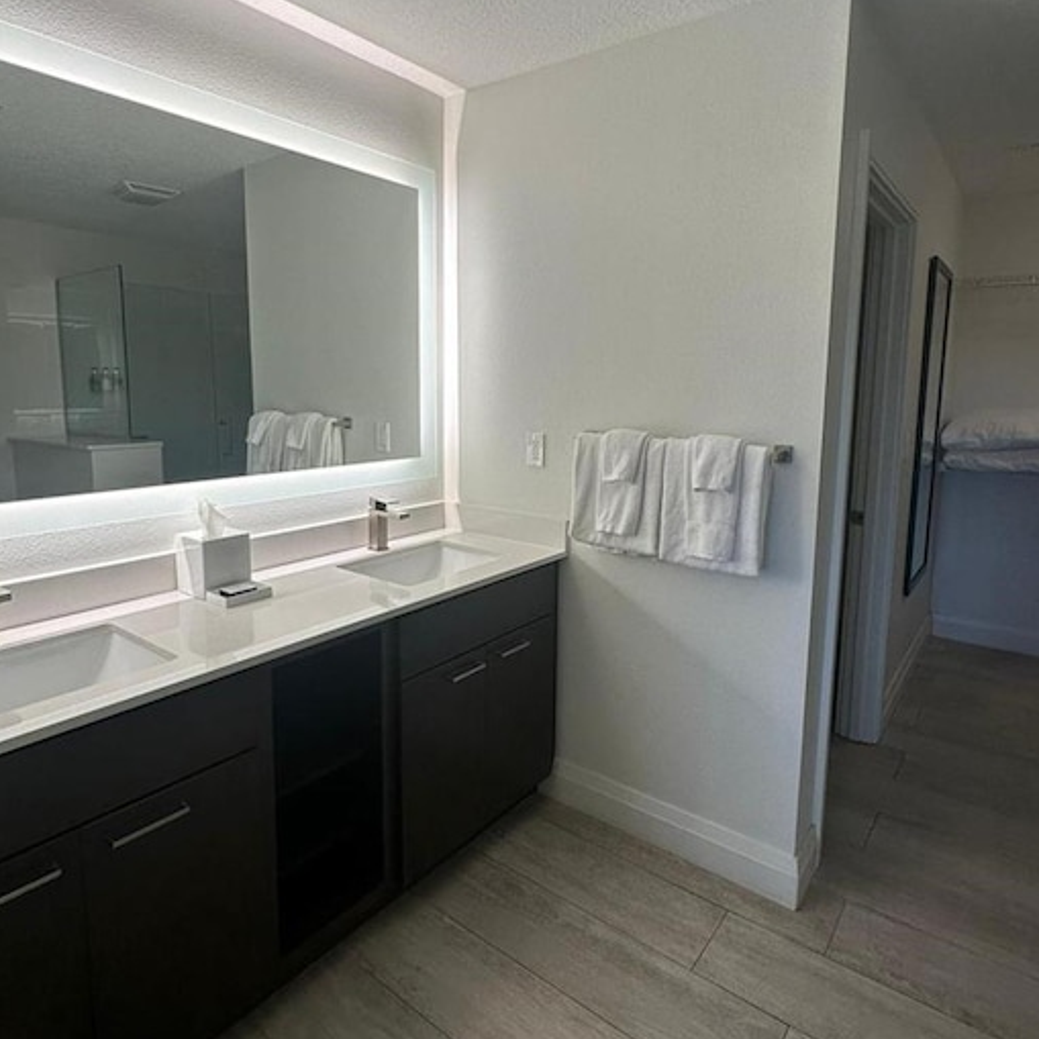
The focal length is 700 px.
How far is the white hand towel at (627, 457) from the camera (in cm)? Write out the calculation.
Edge pixels: (623, 429), (623, 484)
Actual size: about 16.6 cm
Size in pixels = 484 - 429 = 55 px
Distance = focal length * actual size / size in pixels = 700 * 16.6 / 55 = 211.3 cm
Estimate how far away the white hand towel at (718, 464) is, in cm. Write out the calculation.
Edge pixels: (715, 436), (715, 492)
Actual size: about 15.2 cm
Size in pixels = 492 - 436 = 56 px
Distance = focal length * actual size / size in pixels = 700 * 15.2 / 56 = 190.0 cm
